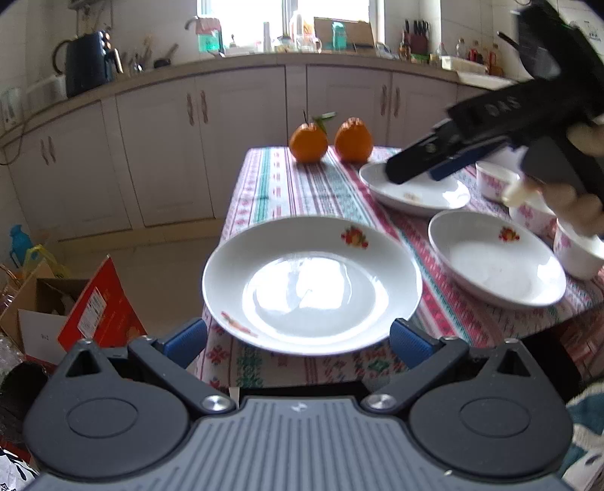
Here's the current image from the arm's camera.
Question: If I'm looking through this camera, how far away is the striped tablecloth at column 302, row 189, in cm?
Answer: 44.5 cm

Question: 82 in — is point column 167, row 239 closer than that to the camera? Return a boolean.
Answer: True

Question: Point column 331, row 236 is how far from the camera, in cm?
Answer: 29.8 cm

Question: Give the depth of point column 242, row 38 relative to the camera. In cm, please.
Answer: 125.7 cm

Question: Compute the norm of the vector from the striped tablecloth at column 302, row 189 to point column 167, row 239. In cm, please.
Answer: 111.0 cm

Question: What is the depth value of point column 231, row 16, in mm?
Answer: 1174 mm

